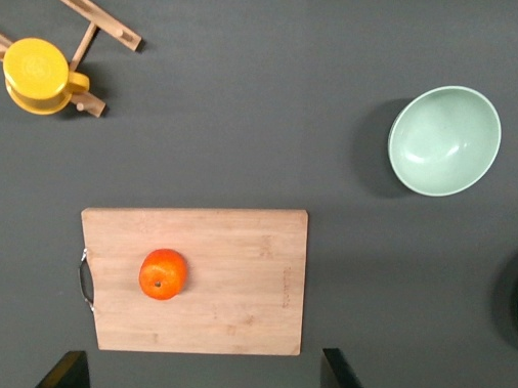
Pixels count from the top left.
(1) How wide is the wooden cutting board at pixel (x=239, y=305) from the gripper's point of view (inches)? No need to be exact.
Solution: 13 in
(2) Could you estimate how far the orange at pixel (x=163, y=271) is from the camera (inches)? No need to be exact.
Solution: 22 in
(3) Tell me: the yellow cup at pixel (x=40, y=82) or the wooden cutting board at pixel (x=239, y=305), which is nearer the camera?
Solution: the yellow cup
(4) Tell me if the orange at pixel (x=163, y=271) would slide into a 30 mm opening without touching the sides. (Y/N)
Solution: N
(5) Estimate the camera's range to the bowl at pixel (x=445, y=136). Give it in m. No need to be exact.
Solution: 0.53 m
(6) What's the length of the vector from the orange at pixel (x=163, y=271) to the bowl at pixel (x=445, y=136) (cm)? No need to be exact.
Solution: 42 cm
